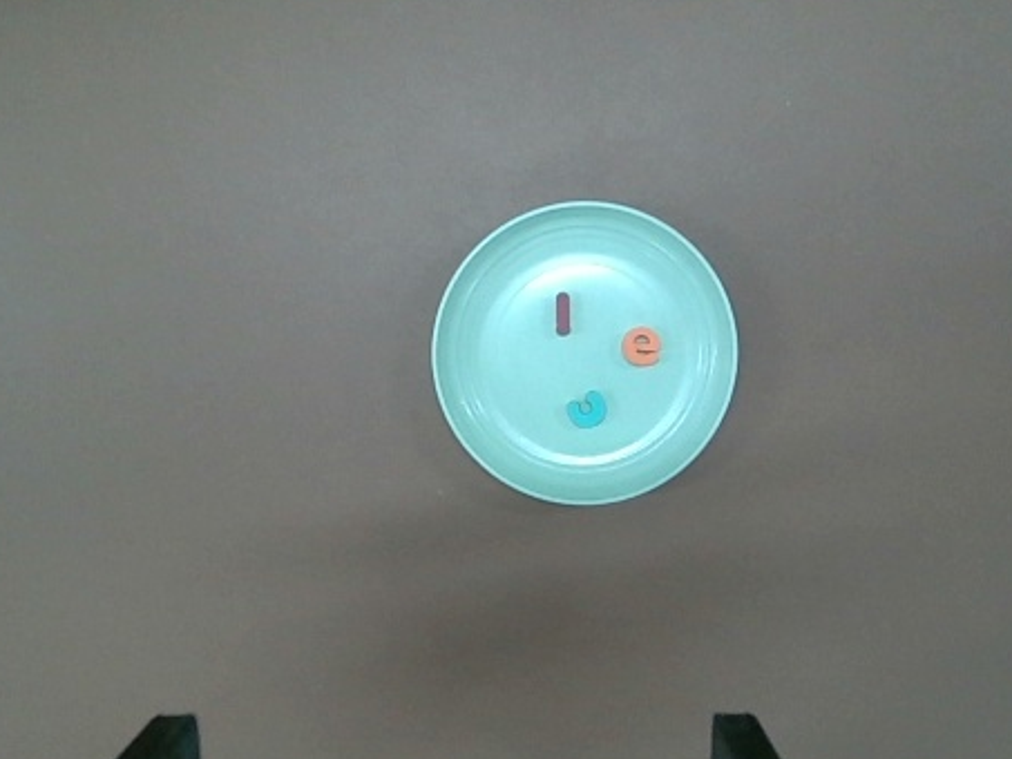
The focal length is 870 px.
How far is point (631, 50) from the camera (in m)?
0.561
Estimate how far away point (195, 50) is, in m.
0.568
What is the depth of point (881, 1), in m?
0.553
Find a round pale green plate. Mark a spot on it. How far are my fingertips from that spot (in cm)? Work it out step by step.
Where the fingertips would meet: at (459, 731), depth ≈ 16.4 cm
Round pale green plate: at (510, 378), depth ≈ 58.1 cm
Forward = object depth - fingertip depth = 58.1 - 16.4 = 41.7 cm
Right of the fingertips ≈ 0.8 cm
Down from the fingertips ≈ -8.0 cm
Total distance = √(forward² + right² + down²) = √(41.7² + 0.8² + (-8.0)²) = 42.5 cm
